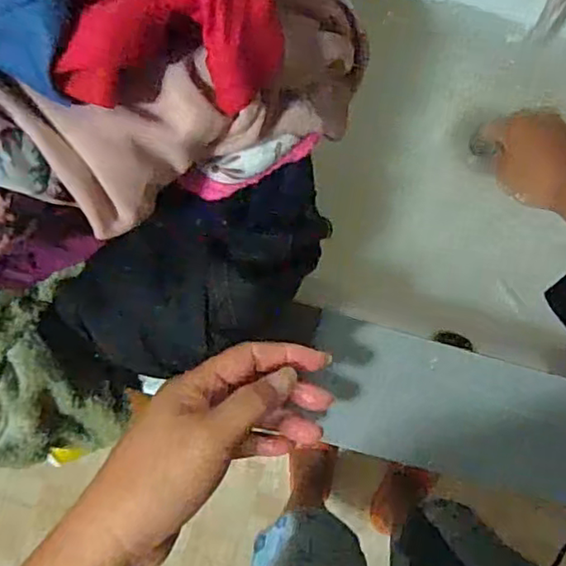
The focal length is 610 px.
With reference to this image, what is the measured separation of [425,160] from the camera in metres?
0.535

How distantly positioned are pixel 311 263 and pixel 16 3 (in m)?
0.214

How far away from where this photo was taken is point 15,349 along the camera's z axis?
1.253ft

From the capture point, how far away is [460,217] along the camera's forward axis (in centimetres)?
52.6

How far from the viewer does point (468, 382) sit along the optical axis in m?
0.413

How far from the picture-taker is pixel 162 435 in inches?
12.02

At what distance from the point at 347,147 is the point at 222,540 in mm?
1000

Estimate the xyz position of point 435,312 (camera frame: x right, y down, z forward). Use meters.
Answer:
(0.131, 0.024, 0.498)

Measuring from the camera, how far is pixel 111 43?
10.38 inches

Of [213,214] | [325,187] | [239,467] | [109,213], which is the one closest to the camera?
[109,213]

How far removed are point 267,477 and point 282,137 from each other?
3.494 ft

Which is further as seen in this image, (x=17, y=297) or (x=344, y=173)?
(x=344, y=173)

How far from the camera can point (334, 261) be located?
51.5 centimetres

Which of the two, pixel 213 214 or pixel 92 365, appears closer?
pixel 213 214

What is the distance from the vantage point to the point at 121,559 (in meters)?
0.296

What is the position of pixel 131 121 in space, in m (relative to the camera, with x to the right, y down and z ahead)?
(-0.066, -0.075, 0.290)

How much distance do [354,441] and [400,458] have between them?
0.109 feet

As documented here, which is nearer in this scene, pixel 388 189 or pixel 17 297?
pixel 17 297

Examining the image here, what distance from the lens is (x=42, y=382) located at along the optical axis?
382mm

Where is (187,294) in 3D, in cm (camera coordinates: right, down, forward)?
(-4.8, 0.5, 34.9)

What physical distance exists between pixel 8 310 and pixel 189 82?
0.183 metres

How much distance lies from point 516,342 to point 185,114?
32.2 cm

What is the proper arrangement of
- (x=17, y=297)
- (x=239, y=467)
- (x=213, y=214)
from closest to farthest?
(x=213, y=214), (x=17, y=297), (x=239, y=467)
